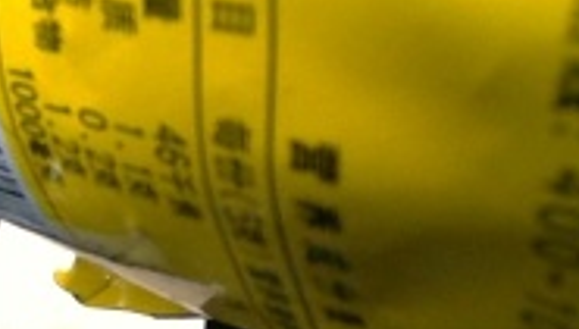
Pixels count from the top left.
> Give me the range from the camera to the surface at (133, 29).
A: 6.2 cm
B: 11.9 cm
A
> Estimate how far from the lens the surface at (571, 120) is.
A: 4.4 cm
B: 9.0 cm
A
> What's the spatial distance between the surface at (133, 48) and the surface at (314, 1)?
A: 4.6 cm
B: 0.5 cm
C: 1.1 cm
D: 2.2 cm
D
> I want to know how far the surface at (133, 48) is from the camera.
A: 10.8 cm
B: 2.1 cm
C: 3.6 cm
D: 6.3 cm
D
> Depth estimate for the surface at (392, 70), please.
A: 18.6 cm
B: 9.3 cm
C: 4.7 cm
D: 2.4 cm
C
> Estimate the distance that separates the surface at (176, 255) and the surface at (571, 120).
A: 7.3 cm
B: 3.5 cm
B
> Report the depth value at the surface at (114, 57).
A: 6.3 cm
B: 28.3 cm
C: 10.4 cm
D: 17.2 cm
A
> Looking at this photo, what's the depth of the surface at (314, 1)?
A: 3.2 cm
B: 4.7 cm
B
